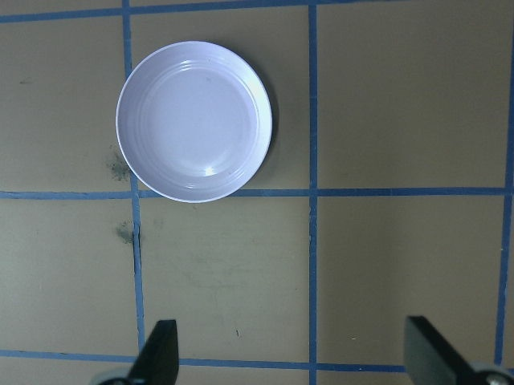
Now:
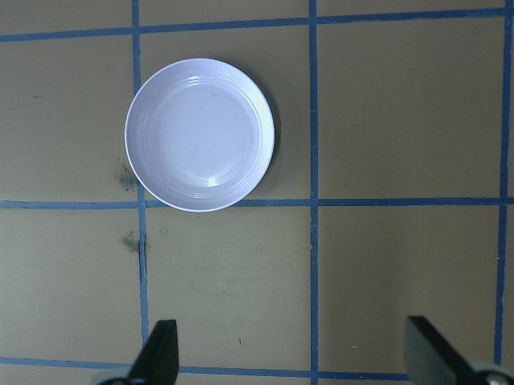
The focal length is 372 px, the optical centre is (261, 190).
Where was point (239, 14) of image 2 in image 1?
out of view
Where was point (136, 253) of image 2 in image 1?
[130, 244]
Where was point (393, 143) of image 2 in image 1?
[395, 130]
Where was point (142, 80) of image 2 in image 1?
[133, 64]
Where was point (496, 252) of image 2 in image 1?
[500, 243]
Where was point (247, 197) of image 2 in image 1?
[244, 187]
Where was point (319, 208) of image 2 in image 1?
[318, 198]
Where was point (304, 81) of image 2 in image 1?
[303, 65]
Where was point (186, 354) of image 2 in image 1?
[183, 347]
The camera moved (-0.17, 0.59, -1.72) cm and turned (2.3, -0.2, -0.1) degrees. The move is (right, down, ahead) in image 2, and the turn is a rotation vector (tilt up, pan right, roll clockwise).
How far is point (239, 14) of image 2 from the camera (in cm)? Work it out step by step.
In image 1: out of view, so can't triangulate
Depth ≈ 49.7 cm
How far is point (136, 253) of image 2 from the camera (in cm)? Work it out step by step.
In image 1: (130, 244)
Lens distortion: small
Corrected for the turn = (130, 244) rotated by (-2.3, 0.2, 0.1) degrees = (130, 259)
Shift in x = 130 − 136 = -6 px, too small to triangulate
Depth ≈ 53.1 cm
